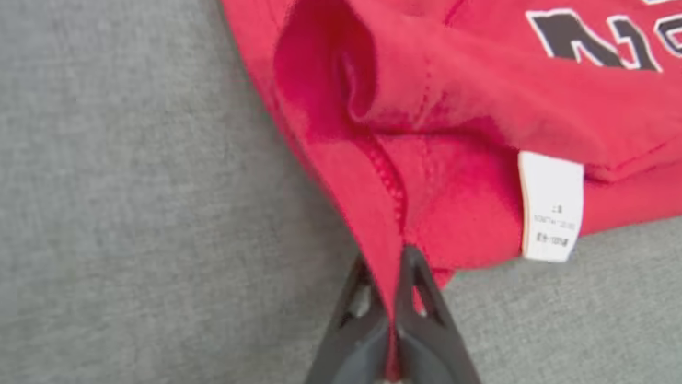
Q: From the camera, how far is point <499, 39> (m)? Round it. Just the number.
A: 0.17
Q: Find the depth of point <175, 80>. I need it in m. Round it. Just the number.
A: 0.13
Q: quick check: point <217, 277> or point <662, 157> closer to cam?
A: point <217, 277>
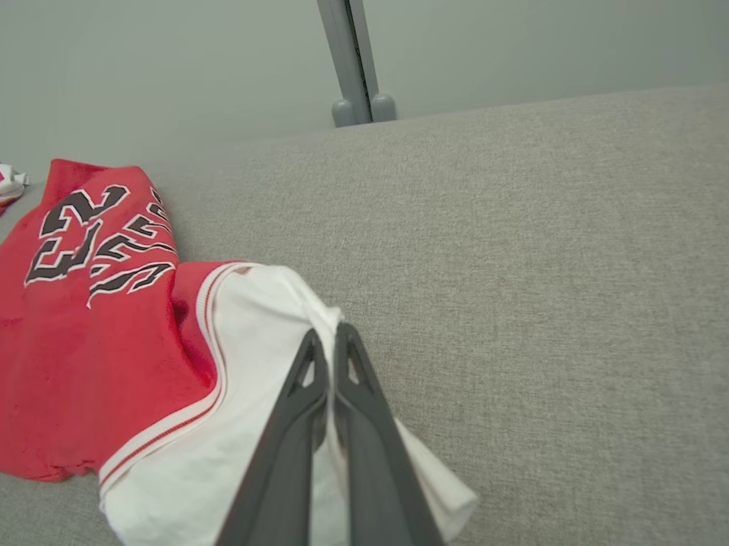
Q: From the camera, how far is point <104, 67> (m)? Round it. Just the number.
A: 0.68
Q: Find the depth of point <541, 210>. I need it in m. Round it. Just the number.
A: 0.24
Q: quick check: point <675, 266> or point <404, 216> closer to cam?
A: point <675, 266>
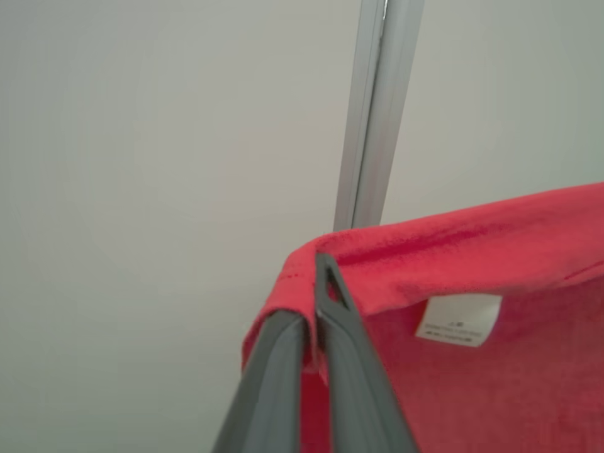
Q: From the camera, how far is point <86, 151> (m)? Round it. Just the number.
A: 0.29
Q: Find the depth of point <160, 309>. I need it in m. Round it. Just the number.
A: 0.40
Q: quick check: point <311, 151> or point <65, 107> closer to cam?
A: point <65, 107>
